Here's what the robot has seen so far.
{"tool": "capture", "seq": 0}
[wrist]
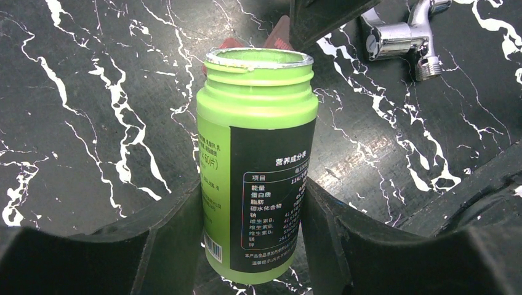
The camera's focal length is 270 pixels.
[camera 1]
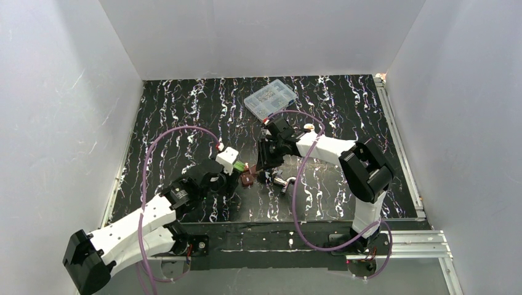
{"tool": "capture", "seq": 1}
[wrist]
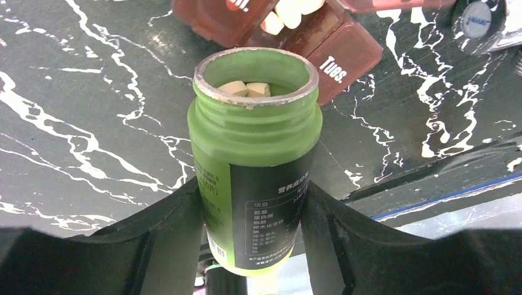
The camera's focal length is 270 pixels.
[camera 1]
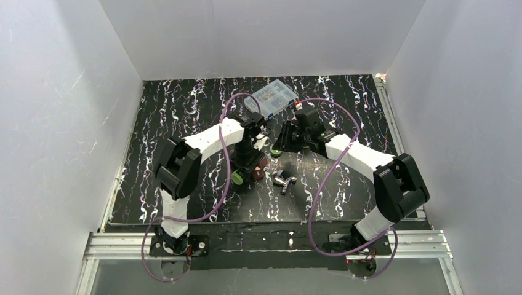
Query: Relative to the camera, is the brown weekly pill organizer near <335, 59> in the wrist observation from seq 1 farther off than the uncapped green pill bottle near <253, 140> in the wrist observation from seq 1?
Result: yep
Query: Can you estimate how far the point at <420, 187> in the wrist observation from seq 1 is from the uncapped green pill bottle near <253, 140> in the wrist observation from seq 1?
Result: approx. 0.269 m
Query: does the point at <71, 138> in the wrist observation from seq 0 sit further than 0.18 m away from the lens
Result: yep
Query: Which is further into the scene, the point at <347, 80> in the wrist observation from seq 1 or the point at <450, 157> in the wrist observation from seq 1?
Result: the point at <450, 157> in the wrist observation from seq 1
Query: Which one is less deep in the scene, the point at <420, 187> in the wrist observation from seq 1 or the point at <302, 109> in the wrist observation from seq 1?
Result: the point at <302, 109> in the wrist observation from seq 1
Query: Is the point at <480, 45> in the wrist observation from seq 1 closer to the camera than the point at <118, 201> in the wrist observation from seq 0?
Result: yep
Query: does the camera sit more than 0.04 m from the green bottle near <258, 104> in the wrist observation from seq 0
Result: yep
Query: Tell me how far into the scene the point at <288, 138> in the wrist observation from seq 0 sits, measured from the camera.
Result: approx. 0.094 m
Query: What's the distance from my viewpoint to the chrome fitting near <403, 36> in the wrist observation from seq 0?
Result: approx. 0.224 m
